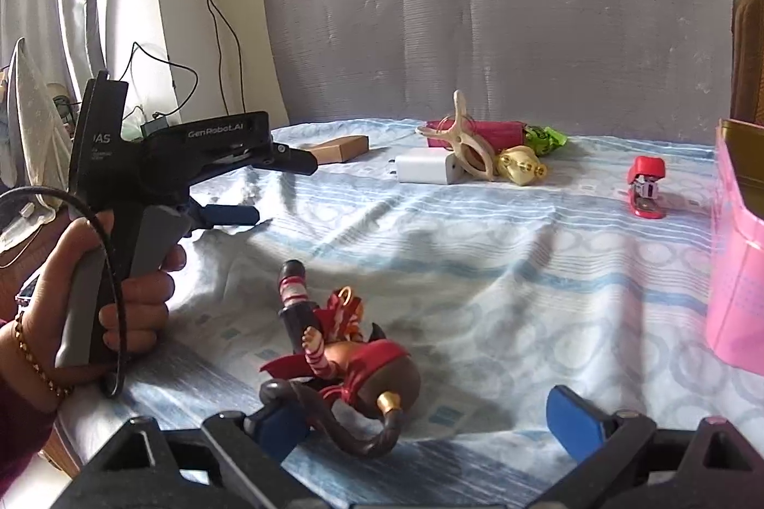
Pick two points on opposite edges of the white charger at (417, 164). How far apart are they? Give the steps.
Real size ≈ 6.3 cm
Endpoints: (395, 163), (460, 167)
Apparent size = √((460 - 395)² + (167 - 163)²) = 65 px
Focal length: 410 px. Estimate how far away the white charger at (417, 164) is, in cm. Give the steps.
Distance = focal length · real size / apparent size = 410 · 6.3 / 65 = 39.7 cm
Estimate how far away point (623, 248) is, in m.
0.231
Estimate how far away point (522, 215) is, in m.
0.292
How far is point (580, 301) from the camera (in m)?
0.200
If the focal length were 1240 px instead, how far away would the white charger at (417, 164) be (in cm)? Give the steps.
Distance = focal length · real size / apparent size = 1240 · 6.3 / 65 = 120.2 cm
